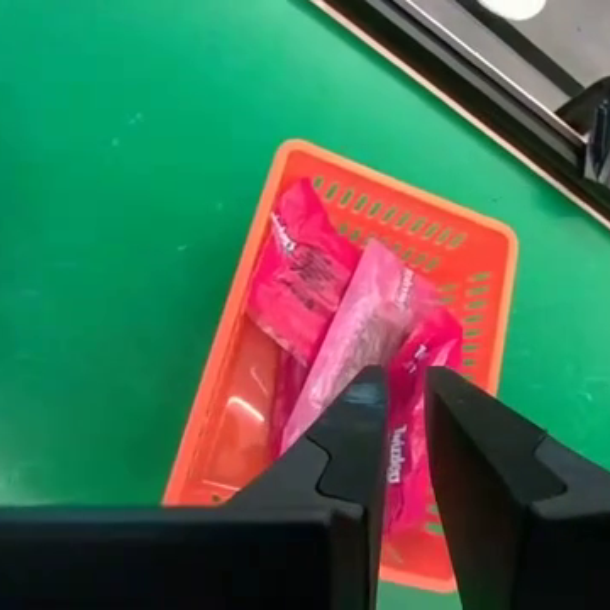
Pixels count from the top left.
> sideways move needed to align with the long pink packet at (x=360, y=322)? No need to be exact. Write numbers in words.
Left by fourteen millimetres.
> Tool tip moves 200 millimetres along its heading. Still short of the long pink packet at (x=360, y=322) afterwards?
No.
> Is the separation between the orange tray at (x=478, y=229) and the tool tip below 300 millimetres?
Yes.
